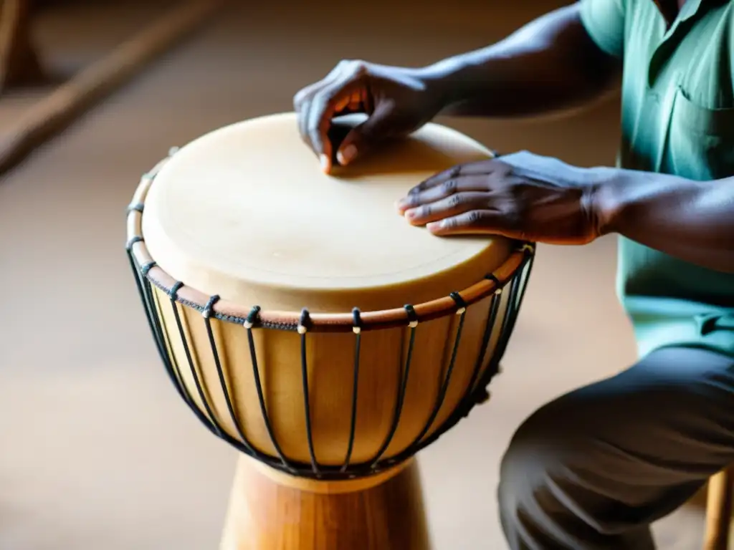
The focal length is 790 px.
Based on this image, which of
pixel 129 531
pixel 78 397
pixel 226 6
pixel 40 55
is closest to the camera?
pixel 129 531

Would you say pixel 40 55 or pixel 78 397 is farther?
pixel 40 55

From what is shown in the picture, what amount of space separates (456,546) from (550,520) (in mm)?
372

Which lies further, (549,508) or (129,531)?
(129,531)

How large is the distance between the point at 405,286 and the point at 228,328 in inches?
7.0

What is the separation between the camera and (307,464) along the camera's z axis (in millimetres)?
899

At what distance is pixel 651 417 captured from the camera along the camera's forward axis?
0.87 m

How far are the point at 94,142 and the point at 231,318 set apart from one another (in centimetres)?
175

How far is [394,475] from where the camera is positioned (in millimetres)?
992

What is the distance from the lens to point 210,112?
2.48 metres

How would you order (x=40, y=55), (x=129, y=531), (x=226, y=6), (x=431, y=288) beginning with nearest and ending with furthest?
(x=431, y=288)
(x=129, y=531)
(x=40, y=55)
(x=226, y=6)

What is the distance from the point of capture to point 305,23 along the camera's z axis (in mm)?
3234

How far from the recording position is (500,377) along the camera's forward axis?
1539mm

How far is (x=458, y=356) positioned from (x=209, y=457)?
68 cm

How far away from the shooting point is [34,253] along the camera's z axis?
1826mm

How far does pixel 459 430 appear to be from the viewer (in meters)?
1.43

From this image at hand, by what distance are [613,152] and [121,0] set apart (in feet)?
7.37

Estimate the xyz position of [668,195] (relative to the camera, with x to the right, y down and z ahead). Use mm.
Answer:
(311, -82, 812)

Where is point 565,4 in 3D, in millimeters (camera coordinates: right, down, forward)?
(811, -1104, 3215)

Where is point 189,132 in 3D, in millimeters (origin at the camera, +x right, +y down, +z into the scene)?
(-526, -424, 2338)

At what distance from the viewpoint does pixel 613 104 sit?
2654mm

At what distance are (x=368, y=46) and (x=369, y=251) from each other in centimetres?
234

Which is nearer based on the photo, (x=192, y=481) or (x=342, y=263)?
(x=342, y=263)
